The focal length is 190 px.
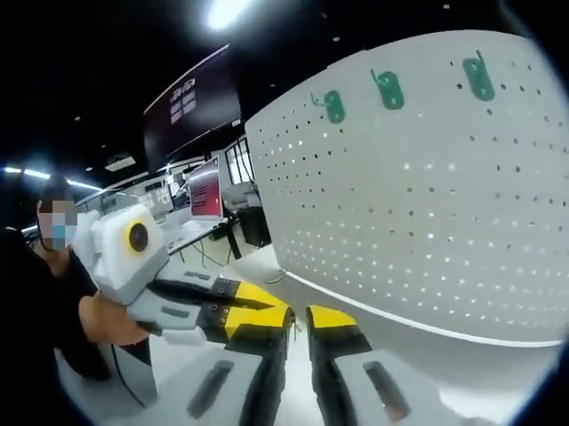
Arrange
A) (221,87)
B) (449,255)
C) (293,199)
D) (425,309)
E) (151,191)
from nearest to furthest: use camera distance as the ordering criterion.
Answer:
(449,255)
(425,309)
(293,199)
(221,87)
(151,191)

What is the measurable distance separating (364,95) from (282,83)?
341.9 centimetres

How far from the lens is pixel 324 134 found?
23.5cm

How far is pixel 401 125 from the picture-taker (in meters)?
0.155

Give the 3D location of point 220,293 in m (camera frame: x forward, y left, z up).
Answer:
(0.131, 0.060, -0.059)

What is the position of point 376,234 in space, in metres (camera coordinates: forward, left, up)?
(0.227, -0.104, -0.022)

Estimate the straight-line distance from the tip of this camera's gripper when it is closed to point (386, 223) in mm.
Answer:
138

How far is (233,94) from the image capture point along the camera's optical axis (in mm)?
481

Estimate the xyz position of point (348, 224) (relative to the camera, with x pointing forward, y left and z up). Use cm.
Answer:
(25.9, -7.3, -0.9)

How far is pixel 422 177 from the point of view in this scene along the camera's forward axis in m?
0.159

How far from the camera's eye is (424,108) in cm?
12.8

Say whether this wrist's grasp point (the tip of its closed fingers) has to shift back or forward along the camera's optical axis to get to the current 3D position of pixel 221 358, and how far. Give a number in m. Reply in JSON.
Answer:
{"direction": "back", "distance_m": 0.080}

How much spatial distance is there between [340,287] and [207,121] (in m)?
0.639

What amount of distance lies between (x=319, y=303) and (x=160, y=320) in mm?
289

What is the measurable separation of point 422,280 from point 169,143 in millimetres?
906

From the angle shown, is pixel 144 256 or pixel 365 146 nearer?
pixel 144 256

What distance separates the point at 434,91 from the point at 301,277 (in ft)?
1.326

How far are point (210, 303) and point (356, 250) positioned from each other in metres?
0.209

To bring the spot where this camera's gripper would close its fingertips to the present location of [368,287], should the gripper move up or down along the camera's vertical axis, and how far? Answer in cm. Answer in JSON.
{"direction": "down", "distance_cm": 5.4}

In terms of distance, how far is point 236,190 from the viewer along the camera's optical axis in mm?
3877

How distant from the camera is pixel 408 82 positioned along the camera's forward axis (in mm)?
126

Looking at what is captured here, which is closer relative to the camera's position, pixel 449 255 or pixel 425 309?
pixel 449 255

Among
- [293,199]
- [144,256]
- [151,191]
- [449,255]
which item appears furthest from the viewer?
[151,191]

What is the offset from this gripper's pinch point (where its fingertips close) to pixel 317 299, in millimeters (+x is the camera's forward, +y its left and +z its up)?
(212, -31, -103)

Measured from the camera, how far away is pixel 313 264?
353 mm

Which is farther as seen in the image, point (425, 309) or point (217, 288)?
point (425, 309)

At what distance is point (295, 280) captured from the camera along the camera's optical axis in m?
0.417
